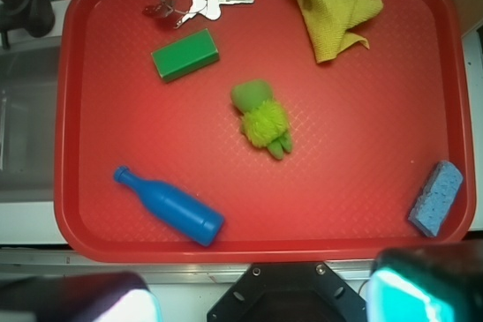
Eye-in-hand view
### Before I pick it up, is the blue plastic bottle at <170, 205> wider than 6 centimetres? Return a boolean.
false

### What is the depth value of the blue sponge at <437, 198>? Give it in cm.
I'd say 27.0 centimetres.

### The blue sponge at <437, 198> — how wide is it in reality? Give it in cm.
3.0 centimetres, roughly.

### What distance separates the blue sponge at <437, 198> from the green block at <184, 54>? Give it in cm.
28.0 centimetres

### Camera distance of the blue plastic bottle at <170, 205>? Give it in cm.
Looks like 25.9 centimetres.

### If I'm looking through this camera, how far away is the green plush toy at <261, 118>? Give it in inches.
I'd say 10.2 inches.

